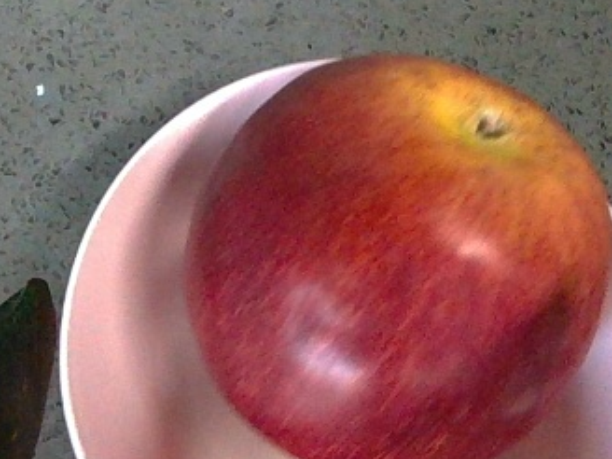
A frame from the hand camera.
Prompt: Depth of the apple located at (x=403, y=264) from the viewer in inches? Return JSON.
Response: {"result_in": 4.5}

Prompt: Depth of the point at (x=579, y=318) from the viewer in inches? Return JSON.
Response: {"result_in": 4.8}

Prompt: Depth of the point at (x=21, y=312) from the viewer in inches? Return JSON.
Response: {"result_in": 3.6}

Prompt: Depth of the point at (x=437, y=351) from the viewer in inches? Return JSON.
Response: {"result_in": 4.5}

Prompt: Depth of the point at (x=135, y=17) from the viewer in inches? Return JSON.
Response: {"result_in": 8.8}

